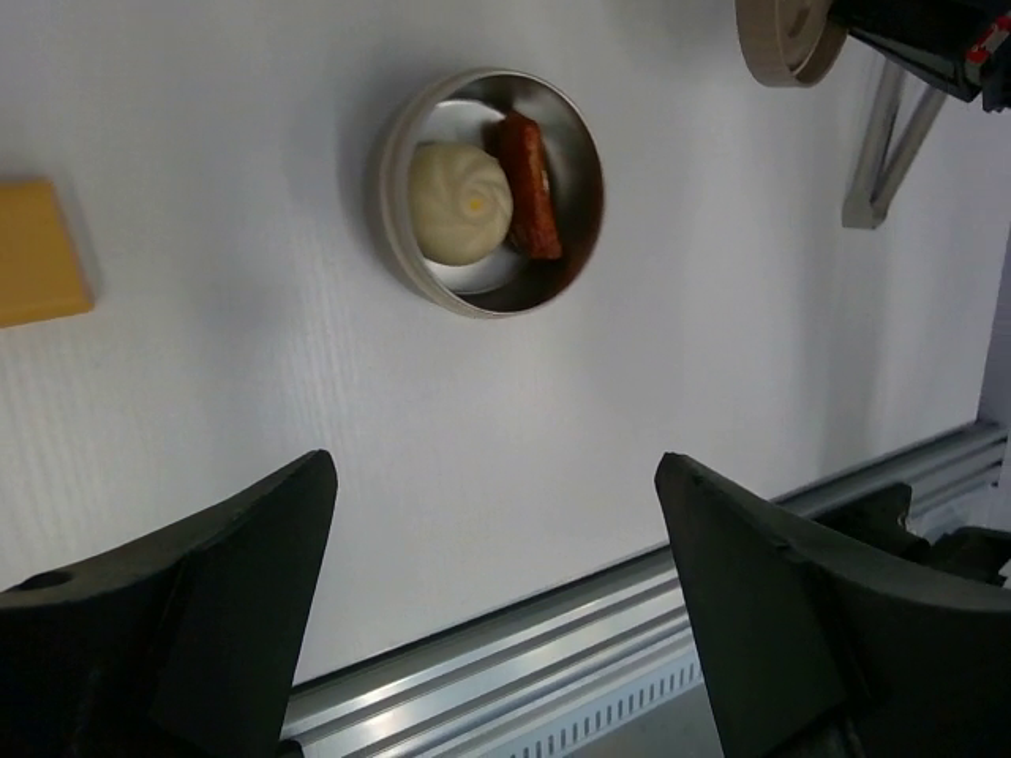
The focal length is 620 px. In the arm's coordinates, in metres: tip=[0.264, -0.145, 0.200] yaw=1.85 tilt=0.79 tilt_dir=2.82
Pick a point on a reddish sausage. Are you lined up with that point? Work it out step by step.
Reddish sausage: at (533, 188)
Where the gripper would land if it went straight down: (315, 344)
Gap right in the image ≈ 0.101 m
Gap up in the image ≈ 0.076 m
Image right, in the arm's axes = (cos(yaw), sin(yaw)) = (cos(1.85), sin(1.85)) = (-0.276, 0.961)
Image up, in the arm's axes = (-sin(yaw), cos(yaw)) = (-0.961, -0.276)
Move = gap right × image right + gap up × image up = 0.101 × (-0.276, 0.961) + 0.076 × (-0.961, -0.276) = (-0.101, 0.076) m
New position = tip + move = (0.264, -0.145) + (-0.101, 0.076) = (0.163, -0.069) m
Length of the move = √((-0.101)² + 0.076²) = 0.126 m
Lined up (within 0.02 m)? 0.126 ≥ 0.02, so no
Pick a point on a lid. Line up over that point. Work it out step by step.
Lid: at (785, 38)
Where the gripper would land if it went straight down: (315, 344)
Gap right in the image ≈ 0.213 m
Gap up in the image ≈ 0.150 m
Image right, in the arm's axes = (cos(yaw), sin(yaw)) = (cos(1.85), sin(1.85)) = (-0.276, 0.961)
Image up, in the arm's axes = (-sin(yaw), cos(yaw)) = (-0.961, -0.276)
Move = gap right × image right + gap up × image up = 0.213 × (-0.276, 0.961) + 0.150 × (-0.961, -0.276) = (-0.203, 0.163) m
New position = tip + move = (0.264, -0.145) + (-0.203, 0.163) = (0.061, 0.018) m
Length of the move = √((-0.203)² + 0.163²) = 0.260 m
Already lined up (within 0.02 m)? 0.260 ≥ 0.02, so no
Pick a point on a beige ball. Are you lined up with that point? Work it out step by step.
Beige ball: at (460, 196)
Where the gripper would land if it went straight down: (315, 344)
Gap right in the image ≈ 0.060 m
Gap up in the image ≈ 0.071 m
Image right, in the arm's axes = (cos(yaw), sin(yaw)) = (cos(1.85), sin(1.85)) = (-0.276, 0.961)
Image up, in the arm's axes = (-sin(yaw), cos(yaw)) = (-0.961, -0.276)
Move = gap right × image right + gap up × image up = 0.060 × (-0.276, 0.961) + 0.071 × (-0.961, -0.276) = (-0.085, 0.038) m
New position = tip + move = (0.264, -0.145) + (-0.085, 0.038) = (0.179, -0.107) m
Length of the move = √((-0.085)² + 0.038²) = 0.093 m
Lined up (within 0.02 m)? 0.093 ≥ 0.02, so no
